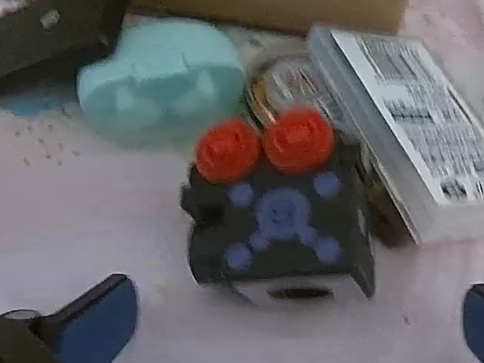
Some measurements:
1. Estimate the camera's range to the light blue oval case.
Judging by eye, the light blue oval case is 18.4cm from the camera.
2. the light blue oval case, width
The width of the light blue oval case is 5.7cm.
